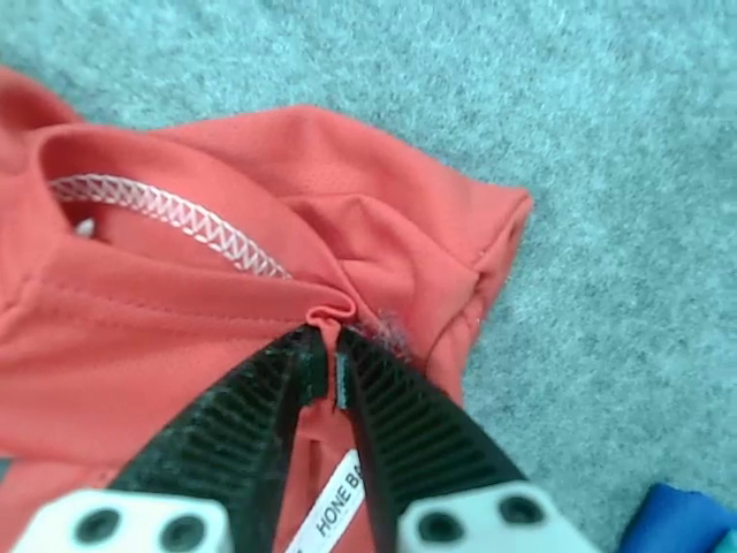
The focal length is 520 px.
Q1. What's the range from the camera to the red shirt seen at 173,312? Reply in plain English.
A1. The red shirt seen at 173,312 sits about 12.0 cm away.

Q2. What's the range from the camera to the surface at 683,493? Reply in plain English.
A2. The surface at 683,493 sits about 14.0 cm away.

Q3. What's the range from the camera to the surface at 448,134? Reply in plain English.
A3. The surface at 448,134 sits about 12.9 cm away.

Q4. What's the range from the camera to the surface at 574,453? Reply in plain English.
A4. The surface at 574,453 sits about 14.6 cm away.

